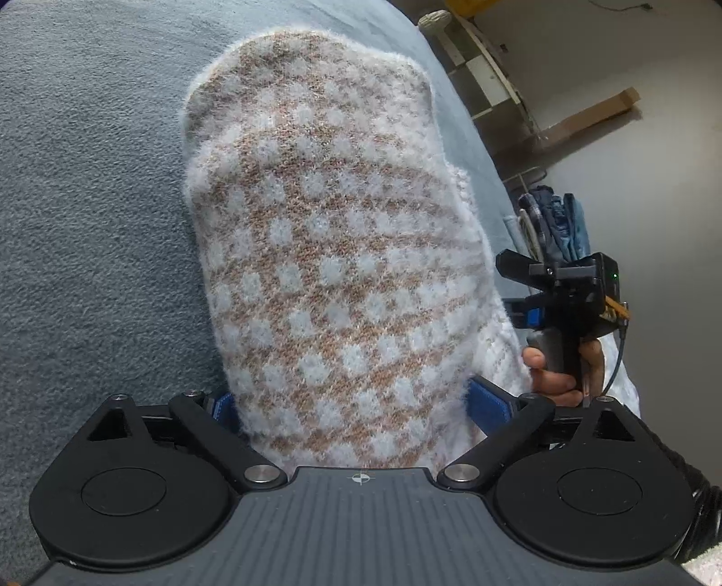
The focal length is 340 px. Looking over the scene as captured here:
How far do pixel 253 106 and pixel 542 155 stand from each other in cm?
184.3

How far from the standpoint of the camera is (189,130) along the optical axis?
102 millimetres

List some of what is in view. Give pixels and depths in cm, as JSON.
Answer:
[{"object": "fuzzy tan-and-white checked knit garment", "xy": [329, 253], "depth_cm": 10.5}]

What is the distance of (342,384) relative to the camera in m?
0.10

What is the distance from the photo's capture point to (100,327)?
3.53 inches

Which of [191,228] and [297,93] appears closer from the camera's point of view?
[297,93]

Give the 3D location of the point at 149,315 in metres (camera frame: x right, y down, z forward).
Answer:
(-0.082, 0.008, 0.109)

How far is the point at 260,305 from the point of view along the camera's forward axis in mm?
101

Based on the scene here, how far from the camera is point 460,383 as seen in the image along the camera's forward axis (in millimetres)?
133

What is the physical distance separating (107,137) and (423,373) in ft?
0.53

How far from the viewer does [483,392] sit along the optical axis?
0.12 meters

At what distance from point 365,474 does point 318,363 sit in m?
0.04

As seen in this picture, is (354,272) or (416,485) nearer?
(416,485)

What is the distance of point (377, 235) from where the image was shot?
0.12 meters

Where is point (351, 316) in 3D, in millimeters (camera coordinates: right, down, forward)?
(-4, 7, 108)

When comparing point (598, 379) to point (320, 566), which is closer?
point (320, 566)

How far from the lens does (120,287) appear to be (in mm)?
97

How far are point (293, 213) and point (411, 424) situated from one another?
84 millimetres
